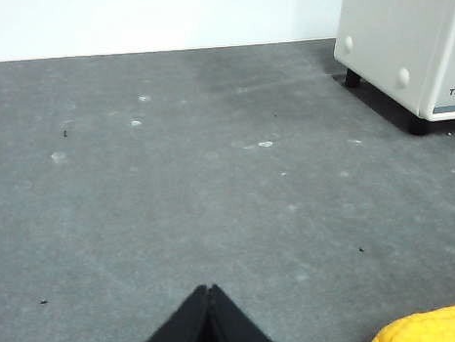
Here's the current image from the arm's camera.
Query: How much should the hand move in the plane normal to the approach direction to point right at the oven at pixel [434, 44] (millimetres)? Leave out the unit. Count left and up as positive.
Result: (-204, +71)
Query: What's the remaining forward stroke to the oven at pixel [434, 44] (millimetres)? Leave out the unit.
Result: 325
